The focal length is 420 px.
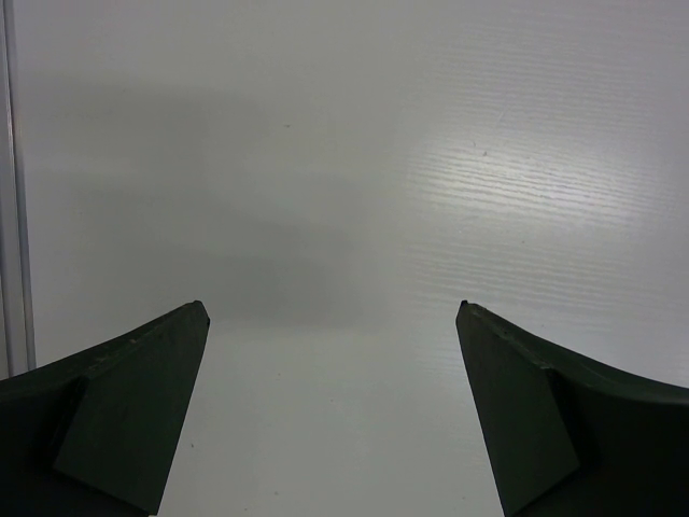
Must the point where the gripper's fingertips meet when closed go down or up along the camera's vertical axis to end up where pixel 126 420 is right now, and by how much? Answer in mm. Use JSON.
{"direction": "down", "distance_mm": 19}

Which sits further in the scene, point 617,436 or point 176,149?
point 176,149

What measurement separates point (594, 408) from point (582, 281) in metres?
0.228

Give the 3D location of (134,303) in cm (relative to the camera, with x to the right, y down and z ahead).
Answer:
(-14.0, 2.9, 27.4)

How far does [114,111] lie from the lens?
0.247m

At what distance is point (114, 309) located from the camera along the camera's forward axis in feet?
0.902

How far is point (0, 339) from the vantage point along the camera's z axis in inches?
11.34

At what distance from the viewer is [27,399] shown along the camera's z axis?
68mm

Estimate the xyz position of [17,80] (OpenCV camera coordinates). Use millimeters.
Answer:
(-193, -104, 244)

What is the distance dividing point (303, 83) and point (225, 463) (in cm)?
26.2

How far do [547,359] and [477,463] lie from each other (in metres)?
0.247

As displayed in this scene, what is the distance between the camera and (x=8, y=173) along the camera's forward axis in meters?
0.258

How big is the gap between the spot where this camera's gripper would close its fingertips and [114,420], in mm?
74

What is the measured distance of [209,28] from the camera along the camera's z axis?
23.7cm

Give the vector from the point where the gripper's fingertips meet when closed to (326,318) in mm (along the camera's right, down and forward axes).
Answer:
(-7, 20, 125)

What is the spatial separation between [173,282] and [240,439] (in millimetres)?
121

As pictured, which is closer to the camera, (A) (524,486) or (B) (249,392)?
(A) (524,486)

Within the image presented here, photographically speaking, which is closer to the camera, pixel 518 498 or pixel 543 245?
pixel 518 498

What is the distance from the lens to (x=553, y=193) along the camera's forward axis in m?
0.255

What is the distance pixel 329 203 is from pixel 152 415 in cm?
17.1

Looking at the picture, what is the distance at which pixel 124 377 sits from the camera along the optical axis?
96 millimetres

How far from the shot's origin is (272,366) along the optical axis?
0.282m

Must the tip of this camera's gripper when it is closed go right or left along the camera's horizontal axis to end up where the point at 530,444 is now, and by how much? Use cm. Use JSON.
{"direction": "right", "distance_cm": 4.7}

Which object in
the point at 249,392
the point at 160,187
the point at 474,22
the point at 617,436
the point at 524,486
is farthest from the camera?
the point at 249,392

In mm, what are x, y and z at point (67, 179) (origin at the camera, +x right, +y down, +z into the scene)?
(-173, -49, 256)

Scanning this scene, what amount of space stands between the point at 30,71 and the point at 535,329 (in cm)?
34.5

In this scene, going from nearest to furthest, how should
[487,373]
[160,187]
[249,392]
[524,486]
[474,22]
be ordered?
[524,486], [487,373], [474,22], [160,187], [249,392]
